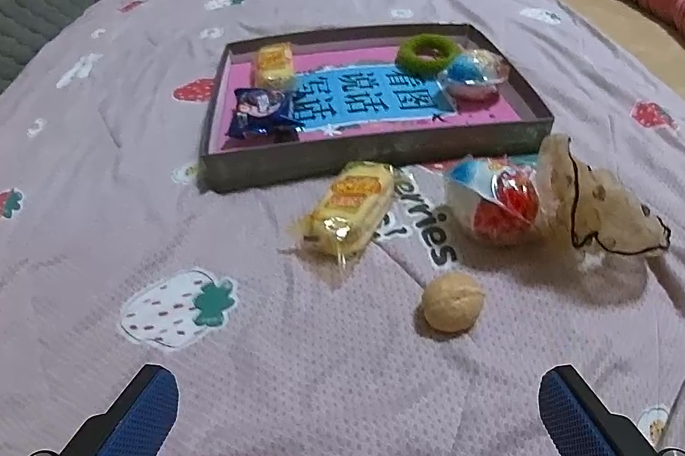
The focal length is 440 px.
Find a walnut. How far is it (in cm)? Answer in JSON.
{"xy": [453, 303], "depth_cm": 22.7}
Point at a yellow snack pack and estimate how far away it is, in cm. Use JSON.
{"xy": [350, 206], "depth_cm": 28.1}
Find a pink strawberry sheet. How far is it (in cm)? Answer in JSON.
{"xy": [298, 395], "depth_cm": 21.6}
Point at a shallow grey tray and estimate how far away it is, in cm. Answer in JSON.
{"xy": [376, 147], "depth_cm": 34.0}
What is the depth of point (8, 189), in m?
0.330
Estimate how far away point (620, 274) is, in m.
0.257
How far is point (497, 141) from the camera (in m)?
0.352
